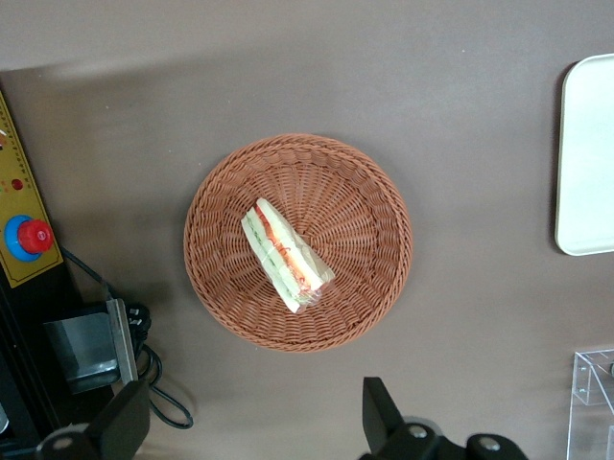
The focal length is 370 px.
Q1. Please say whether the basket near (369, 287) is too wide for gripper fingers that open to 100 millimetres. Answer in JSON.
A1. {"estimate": true}

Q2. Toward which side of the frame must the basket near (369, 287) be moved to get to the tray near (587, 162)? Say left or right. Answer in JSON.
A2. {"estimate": "right"}

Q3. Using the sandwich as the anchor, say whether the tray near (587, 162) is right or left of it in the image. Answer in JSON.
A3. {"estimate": "right"}

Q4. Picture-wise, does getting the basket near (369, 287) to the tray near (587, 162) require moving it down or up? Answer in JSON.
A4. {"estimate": "up"}

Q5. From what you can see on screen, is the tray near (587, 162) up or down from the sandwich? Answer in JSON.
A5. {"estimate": "up"}

